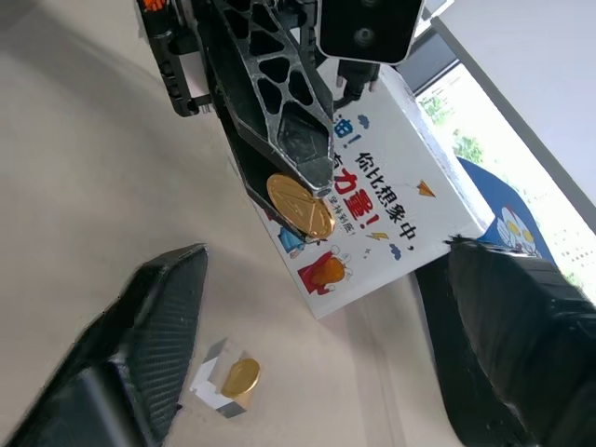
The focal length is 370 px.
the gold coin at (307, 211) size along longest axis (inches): 1
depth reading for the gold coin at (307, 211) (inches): 4
